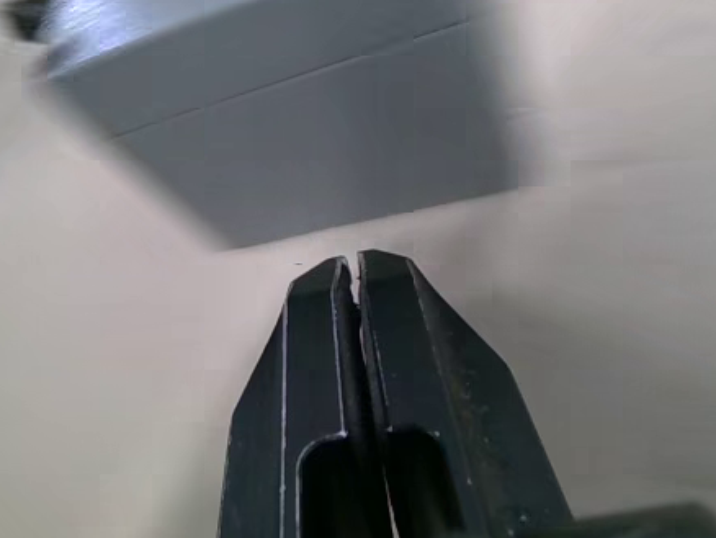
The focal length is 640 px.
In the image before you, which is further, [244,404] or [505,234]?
[505,234]

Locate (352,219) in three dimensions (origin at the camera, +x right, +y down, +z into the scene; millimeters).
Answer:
(-1, -9, 116)

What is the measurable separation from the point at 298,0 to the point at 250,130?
2.0cm

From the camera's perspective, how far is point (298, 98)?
0.269 feet

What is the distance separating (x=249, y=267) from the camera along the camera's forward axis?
11.9 cm

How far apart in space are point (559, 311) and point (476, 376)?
0.030 m

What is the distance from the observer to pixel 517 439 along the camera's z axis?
0.065 m

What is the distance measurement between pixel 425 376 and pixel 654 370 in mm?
38

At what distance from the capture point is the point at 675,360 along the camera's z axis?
3.48 inches

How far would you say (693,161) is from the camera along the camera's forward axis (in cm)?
10.2

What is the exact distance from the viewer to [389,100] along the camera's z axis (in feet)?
0.290

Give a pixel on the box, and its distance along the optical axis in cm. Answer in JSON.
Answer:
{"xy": [275, 74], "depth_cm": 7.9}

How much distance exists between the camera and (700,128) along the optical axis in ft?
0.342

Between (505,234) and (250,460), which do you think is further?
(505,234)

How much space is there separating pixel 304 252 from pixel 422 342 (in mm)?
51

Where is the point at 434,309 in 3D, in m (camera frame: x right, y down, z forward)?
(0.009, 0.005, 0.079)

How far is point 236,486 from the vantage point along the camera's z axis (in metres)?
0.062
